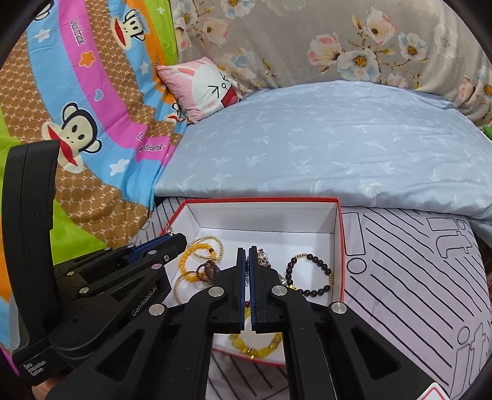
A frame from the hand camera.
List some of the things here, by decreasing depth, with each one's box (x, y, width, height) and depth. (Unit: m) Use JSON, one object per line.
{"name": "pink rabbit pillow", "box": [156, 57, 83, 66], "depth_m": 0.727}
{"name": "white box", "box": [164, 198, 181, 167], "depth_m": 0.266}
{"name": "brown bead bracelet", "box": [196, 259, 24, 26], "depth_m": 0.247}
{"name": "black bead bracelet", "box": [285, 254, 47, 43], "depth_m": 0.216}
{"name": "yellow bead bracelet", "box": [230, 307, 52, 53], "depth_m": 0.168}

